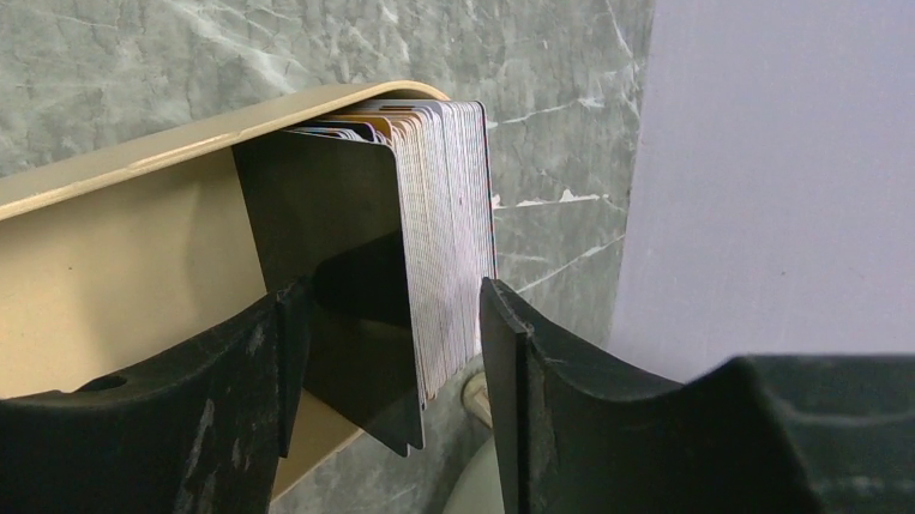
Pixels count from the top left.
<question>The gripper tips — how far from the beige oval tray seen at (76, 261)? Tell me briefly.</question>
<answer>3.3 in, roughly.</answer>
